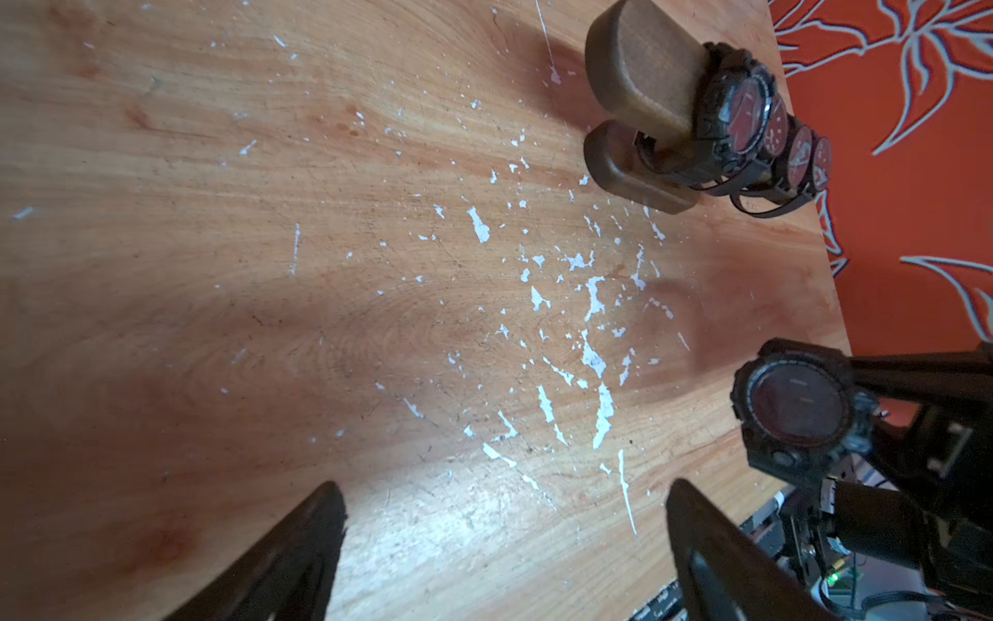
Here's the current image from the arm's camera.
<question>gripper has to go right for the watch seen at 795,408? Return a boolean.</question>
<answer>true</answer>
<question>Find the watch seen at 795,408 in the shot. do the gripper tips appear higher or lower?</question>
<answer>lower</answer>
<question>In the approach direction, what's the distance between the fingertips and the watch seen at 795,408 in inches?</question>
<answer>3.0</answer>
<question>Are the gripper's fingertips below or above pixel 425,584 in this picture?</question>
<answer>above</answer>
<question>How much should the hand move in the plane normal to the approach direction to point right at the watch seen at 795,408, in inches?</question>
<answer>6.0 right, 1.6 down</answer>
